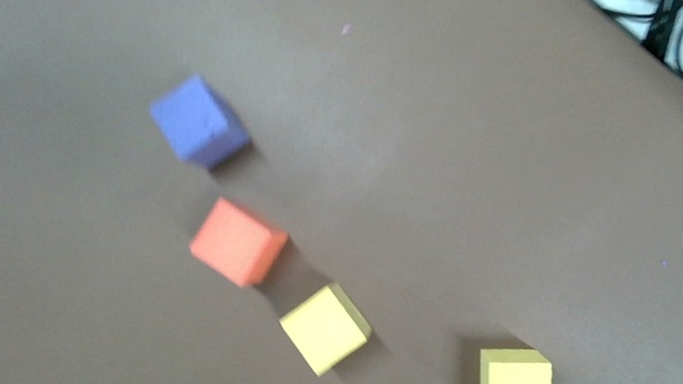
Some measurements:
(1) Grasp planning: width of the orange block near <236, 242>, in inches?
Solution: 3.1 in
